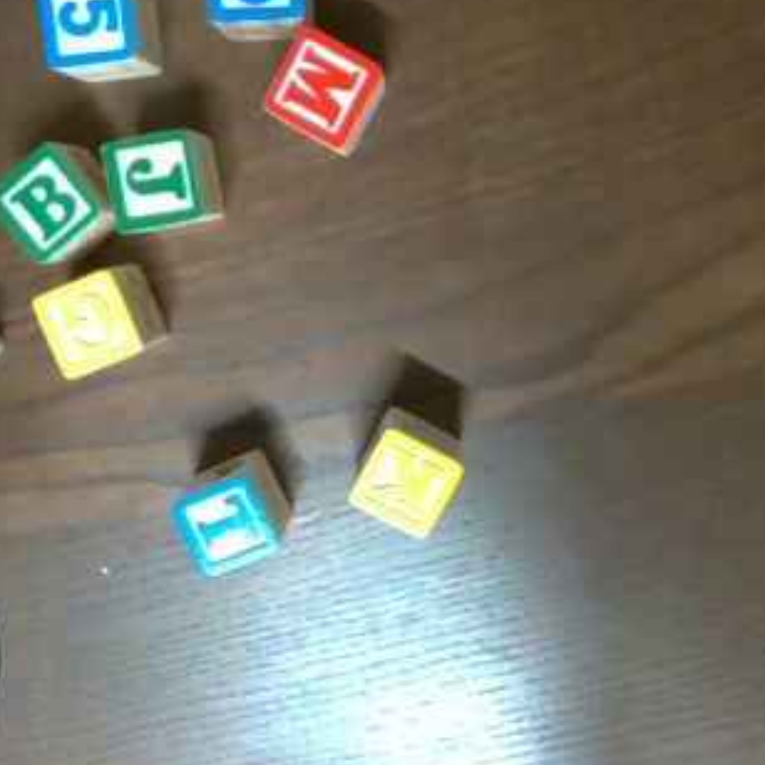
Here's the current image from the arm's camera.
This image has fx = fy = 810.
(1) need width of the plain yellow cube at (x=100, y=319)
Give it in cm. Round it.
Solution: about 4 centimeters
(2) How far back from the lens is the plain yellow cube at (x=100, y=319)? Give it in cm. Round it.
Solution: about 27 centimeters
